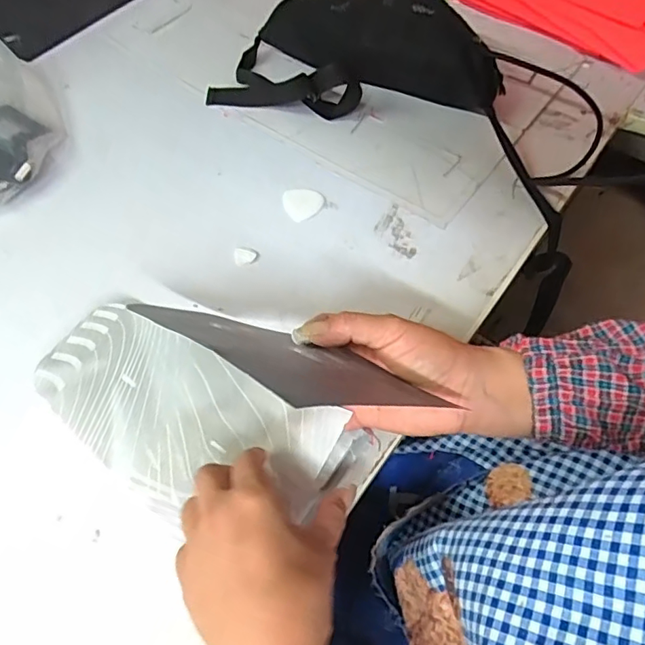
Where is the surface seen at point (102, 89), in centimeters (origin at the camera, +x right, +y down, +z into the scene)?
(-26.6, -28.2, 63.9)

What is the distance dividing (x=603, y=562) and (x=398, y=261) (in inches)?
12.62

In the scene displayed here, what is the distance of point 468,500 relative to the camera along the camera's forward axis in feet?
1.43

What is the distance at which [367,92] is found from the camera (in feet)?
2.03

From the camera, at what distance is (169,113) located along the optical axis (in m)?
0.62

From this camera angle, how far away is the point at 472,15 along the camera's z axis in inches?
27.42

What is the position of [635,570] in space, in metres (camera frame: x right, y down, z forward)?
(0.132, 0.105, 0.223)

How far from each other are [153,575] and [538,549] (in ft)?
0.83

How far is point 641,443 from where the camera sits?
343 mm

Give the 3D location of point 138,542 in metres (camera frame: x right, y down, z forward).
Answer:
(-0.130, 0.155, 0.372)

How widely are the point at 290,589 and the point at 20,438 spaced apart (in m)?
0.28

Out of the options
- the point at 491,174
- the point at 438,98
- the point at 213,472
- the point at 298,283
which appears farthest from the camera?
the point at 438,98

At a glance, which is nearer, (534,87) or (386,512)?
(386,512)

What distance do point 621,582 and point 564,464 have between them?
0.19 metres

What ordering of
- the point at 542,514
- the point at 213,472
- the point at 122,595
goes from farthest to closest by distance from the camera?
1. the point at 122,595
2. the point at 213,472
3. the point at 542,514

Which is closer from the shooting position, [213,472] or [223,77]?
[213,472]

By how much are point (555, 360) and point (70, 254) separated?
44.2 cm

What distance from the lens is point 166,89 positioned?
641mm

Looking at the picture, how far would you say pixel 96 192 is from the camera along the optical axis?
0.55 metres

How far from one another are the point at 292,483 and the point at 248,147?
378 millimetres

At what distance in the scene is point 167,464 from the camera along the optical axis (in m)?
0.39

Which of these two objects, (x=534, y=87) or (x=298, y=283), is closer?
(x=298, y=283)

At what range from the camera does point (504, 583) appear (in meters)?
0.27
